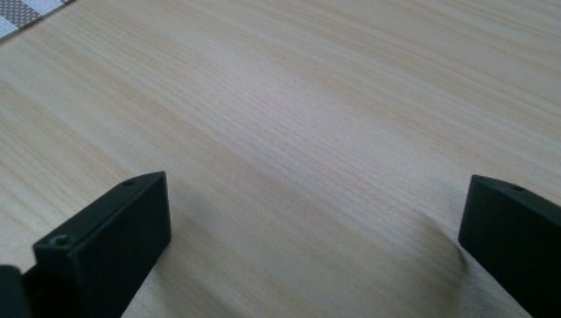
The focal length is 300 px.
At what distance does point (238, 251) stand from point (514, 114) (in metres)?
0.124

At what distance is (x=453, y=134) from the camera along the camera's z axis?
11.7cm

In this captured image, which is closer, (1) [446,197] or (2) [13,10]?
(1) [446,197]

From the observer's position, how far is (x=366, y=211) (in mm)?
102

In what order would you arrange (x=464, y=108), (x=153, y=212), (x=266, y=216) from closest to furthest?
(x=153, y=212), (x=266, y=216), (x=464, y=108)

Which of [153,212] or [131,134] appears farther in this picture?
[131,134]

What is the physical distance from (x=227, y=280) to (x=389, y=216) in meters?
0.057

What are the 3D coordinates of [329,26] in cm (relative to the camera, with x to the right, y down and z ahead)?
(2.4, -6.4, 14.3)

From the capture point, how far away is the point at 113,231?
0.198 ft

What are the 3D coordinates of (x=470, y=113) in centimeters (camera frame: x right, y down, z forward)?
(7.9, -1.9, 12.2)

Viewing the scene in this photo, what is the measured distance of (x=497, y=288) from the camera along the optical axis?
92mm

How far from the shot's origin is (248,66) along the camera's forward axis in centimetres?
13.1

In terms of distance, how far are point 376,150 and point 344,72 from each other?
40 millimetres

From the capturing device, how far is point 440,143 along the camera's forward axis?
0.115 meters

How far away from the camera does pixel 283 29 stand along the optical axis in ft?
0.466

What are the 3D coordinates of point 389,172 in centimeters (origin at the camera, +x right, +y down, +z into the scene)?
(4.0, 0.5, 10.9)

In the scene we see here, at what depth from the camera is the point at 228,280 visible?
0.300ft

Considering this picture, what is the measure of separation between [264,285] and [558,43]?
176mm

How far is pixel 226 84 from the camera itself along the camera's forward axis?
0.126m

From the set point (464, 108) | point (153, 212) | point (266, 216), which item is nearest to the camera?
point (153, 212)

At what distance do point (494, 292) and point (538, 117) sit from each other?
0.078m

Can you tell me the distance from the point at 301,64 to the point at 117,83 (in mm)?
79
